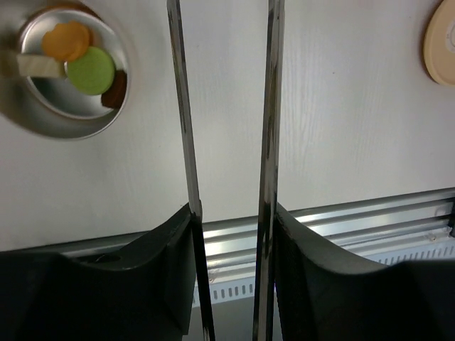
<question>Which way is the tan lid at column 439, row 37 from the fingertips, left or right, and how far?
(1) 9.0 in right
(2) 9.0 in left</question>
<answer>1</answer>
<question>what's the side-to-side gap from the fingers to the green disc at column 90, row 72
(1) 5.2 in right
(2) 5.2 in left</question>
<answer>2</answer>
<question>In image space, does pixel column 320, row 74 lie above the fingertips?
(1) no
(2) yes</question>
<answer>2</answer>
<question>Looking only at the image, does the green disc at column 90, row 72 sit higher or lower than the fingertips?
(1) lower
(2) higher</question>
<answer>2</answer>
